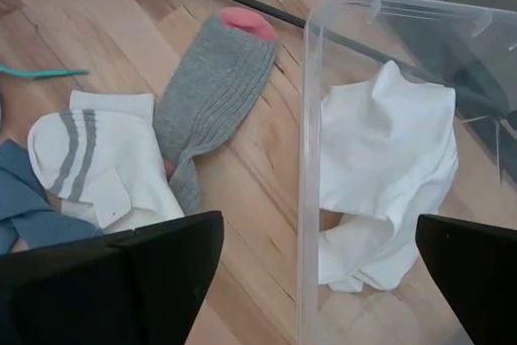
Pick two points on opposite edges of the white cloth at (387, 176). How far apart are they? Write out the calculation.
True size ≈ 22.3 cm
Edges: (386, 289), (390, 62)
Apparent size = √((390 - 386)² + (289 - 62)²) = 227 px
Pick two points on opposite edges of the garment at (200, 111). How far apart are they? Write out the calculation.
True size ≈ 8.5 cm
Edges: (164, 92), (234, 129)
Apparent size = √((234 - 164)² + (129 - 92)²) = 79 px
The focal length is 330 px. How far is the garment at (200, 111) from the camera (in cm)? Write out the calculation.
Depth = focal length × true size / apparent size = 330 × 8.5 / 79 = 35.5 cm
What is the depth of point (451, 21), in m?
0.26
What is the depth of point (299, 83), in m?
0.36
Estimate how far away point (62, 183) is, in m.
0.31
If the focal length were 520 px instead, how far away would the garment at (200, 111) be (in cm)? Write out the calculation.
Depth = focal length × true size / apparent size = 520 × 8.5 / 79 = 55.9 cm
